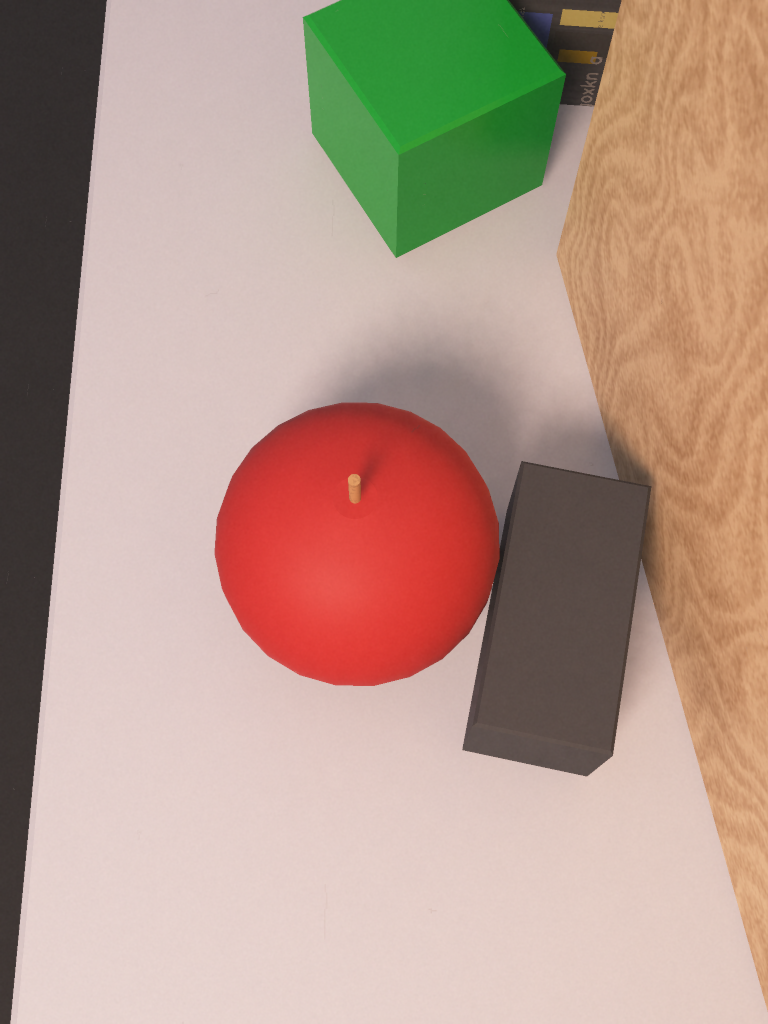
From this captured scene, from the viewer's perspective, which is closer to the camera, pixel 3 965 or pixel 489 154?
pixel 489 154

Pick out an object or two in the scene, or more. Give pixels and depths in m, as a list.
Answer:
- box [559, 621]: 0.263 m

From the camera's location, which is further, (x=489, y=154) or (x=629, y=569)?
(x=489, y=154)

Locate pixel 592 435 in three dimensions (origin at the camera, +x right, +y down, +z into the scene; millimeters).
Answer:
(56, -20, 317)

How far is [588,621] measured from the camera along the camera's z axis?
0.862 feet

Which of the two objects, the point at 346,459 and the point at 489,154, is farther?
the point at 489,154

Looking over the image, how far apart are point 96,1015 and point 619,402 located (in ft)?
0.625

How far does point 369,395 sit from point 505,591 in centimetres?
8.0

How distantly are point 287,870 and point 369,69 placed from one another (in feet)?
0.646

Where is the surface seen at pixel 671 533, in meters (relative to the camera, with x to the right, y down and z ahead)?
(0.067, 0.005, 0.275)

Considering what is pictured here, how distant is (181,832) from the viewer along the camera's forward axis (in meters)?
0.281

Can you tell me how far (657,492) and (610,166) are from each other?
0.076 meters

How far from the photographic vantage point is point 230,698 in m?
0.292

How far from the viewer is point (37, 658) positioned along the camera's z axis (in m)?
1.209

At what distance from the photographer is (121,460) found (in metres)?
0.314

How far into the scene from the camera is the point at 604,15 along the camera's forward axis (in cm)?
31.7

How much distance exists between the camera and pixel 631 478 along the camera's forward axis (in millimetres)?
300

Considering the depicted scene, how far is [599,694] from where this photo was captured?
0.257 metres
